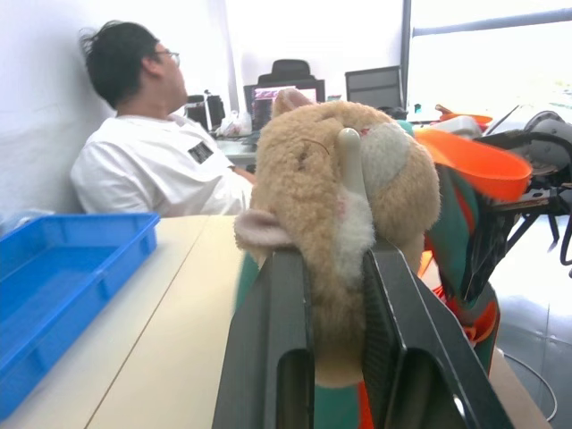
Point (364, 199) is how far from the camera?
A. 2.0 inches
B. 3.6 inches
B.
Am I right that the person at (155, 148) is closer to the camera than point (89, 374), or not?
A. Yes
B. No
B.
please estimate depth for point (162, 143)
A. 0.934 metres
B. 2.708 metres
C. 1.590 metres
A.
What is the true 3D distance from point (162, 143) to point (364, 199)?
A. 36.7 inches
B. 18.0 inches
A.
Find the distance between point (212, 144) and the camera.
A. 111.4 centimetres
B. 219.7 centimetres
A.
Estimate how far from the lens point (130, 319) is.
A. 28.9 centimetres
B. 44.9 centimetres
B.
